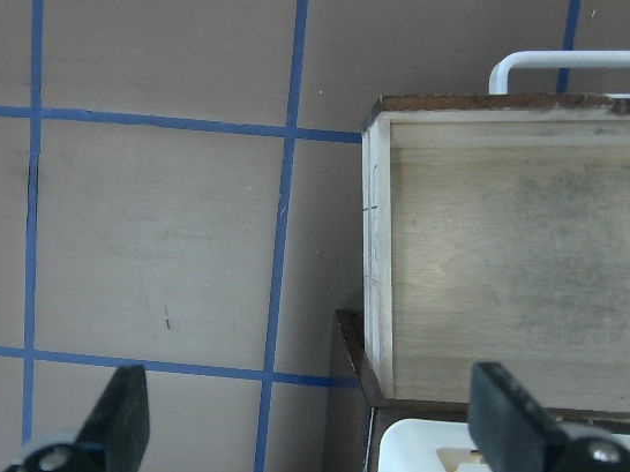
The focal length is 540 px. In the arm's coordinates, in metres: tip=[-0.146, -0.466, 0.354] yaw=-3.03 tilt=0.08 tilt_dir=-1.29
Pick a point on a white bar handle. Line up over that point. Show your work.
White bar handle: at (598, 58)
Going straight down, the gripper lands at: (296, 232)
Offset right in the picture ≈ 0.196 m
Offset up in the picture ≈ 0.127 m
Picture right, in the arm's axes = (cos(yaw), sin(yaw)) = (cos(-3.03), sin(-3.03)) = (-0.994, -0.111)
Picture up, in the arm's axes = (-sin(yaw), cos(yaw)) = (0.111, -0.994)
Move = offset right * picture right + offset up * picture up = 0.196 * (-0.994, -0.111) + 0.127 * (0.111, -0.994) = (-0.181, -0.148) m
Goal = tip + move = (-0.146, -0.466) + (-0.181, -0.148) = (-0.327, -0.614) m
Distance to move = sqrt((-0.181)^2 + (-0.148)^2) = 0.234 m
Already lined up (within 0.02 m)? 0.234 >= 0.02, so no
